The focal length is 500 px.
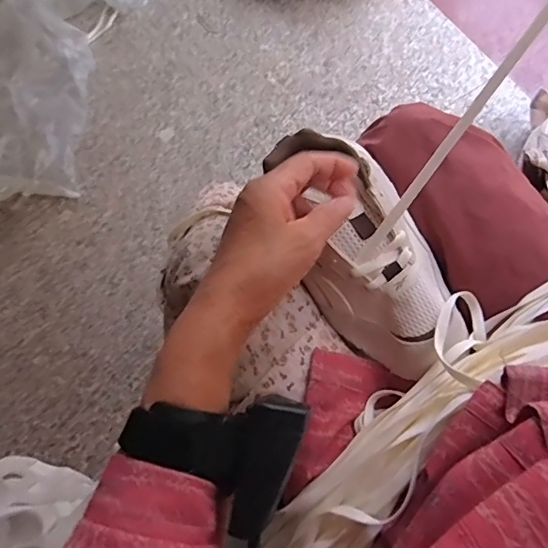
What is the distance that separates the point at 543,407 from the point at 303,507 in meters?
0.181

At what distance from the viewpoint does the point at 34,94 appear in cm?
111.2

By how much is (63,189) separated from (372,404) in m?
0.824

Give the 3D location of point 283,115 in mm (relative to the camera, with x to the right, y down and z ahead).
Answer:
(20, -321, 987)

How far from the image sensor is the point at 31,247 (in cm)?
101.3

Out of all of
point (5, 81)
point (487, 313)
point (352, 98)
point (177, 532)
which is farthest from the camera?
point (5, 81)

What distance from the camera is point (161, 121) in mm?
1029

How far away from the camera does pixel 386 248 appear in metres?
0.387

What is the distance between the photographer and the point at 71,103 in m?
1.058

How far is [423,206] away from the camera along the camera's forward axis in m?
0.412

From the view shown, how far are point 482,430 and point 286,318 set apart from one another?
16.3cm

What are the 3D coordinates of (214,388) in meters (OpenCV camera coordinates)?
(-0.032, 0.062, 0.291)

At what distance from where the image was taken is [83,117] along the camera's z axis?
3.430 ft

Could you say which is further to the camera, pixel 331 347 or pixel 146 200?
pixel 146 200

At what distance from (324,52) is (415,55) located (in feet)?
0.619

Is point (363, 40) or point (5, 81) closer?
point (363, 40)

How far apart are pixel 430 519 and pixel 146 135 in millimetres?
919

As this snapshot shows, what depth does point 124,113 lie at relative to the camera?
1.049 m

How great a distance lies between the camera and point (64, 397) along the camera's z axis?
2.936ft

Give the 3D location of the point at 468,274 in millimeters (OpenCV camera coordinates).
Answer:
(159, 0, 396)

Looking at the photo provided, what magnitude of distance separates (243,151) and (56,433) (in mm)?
572

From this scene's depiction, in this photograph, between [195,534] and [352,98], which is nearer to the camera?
[195,534]

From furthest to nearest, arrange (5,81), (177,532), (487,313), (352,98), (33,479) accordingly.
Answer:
1. (5,81)
2. (352,98)
3. (33,479)
4. (487,313)
5. (177,532)
